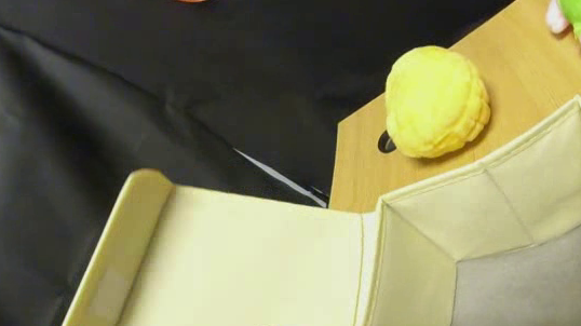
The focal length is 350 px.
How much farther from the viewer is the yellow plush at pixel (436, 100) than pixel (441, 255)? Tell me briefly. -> Estimated 11.5 cm.
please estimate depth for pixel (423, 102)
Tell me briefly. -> 42.8 cm or so.
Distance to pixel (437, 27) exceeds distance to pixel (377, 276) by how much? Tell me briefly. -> Estimated 40.1 cm.
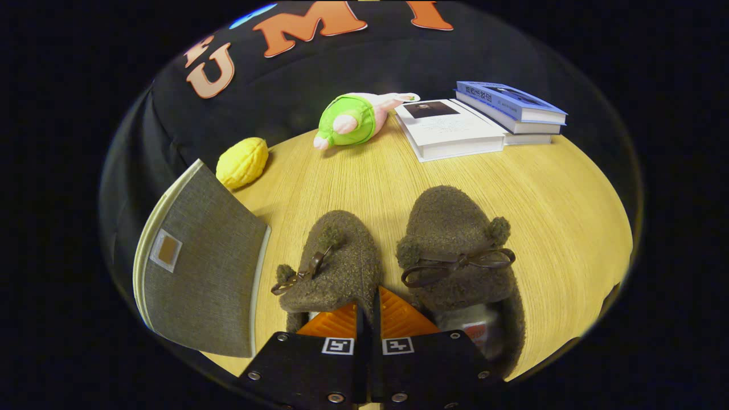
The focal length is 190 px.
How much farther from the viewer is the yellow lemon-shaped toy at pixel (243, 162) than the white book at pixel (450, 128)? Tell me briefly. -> Estimated 8.9 cm.
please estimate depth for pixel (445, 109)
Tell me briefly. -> 34.0 cm or so.
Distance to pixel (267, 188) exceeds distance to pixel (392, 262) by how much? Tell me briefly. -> Estimated 19.5 cm.
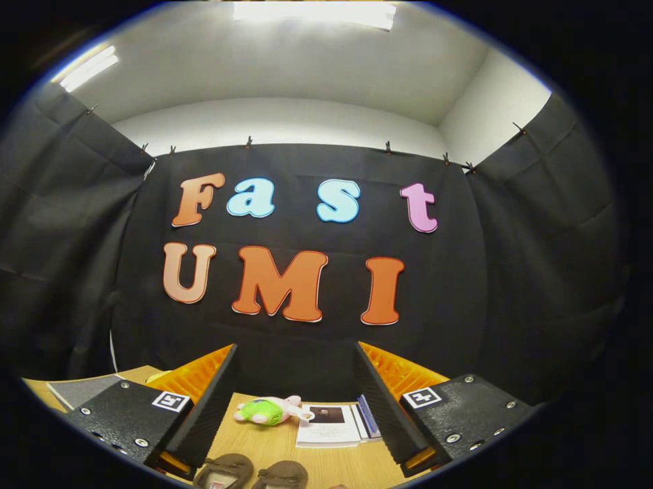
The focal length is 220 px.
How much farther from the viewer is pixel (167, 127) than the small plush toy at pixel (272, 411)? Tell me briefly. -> Estimated 107.0 cm.
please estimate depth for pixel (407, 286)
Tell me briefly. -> 86.9 cm or so.
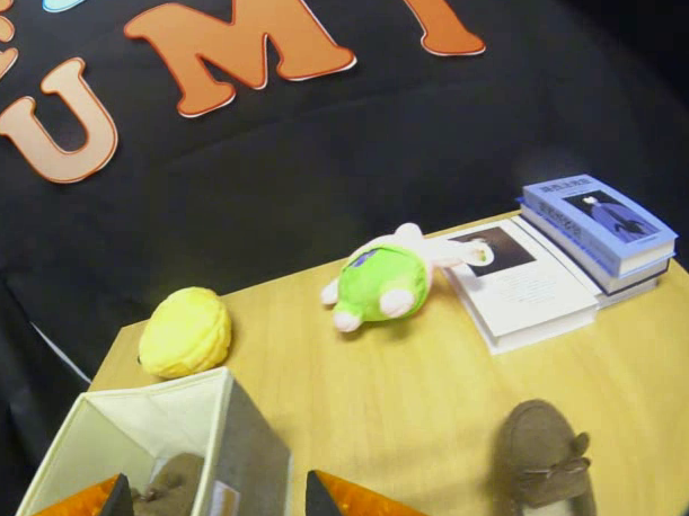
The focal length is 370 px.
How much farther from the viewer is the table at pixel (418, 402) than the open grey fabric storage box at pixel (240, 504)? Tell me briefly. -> Estimated 18.8 cm.
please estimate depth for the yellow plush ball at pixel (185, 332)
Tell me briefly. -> 48.4 cm or so.
